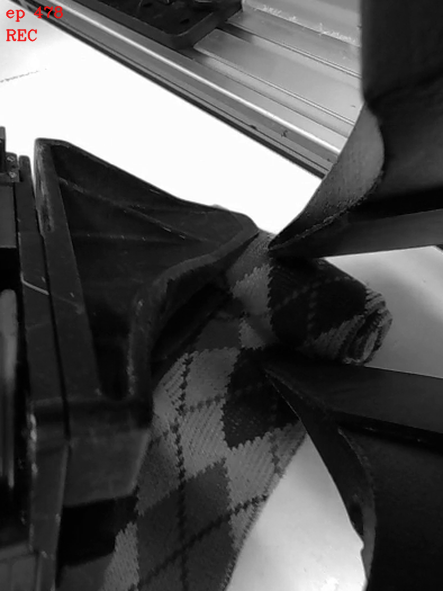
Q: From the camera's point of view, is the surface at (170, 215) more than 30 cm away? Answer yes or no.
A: No.
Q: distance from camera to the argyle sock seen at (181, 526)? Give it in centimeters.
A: 14.7 cm.
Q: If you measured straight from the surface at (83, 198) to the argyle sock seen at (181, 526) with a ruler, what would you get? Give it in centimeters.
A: 11.0 cm.
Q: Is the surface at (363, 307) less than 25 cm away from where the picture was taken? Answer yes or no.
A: Yes.
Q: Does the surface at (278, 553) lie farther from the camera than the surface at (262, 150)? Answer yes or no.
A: No.
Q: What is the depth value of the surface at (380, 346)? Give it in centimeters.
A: 15.7 cm.
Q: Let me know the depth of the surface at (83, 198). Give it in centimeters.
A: 12.5 cm.
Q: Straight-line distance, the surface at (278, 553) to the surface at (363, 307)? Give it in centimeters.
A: 8.3 cm.
